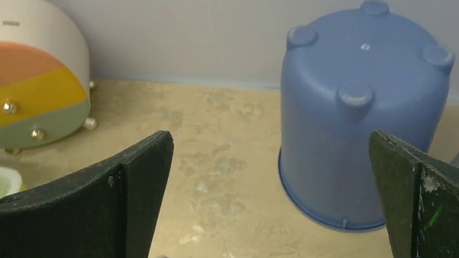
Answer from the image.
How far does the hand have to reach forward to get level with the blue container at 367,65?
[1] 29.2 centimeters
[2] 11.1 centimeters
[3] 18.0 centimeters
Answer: 3
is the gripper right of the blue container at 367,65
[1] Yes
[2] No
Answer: 2
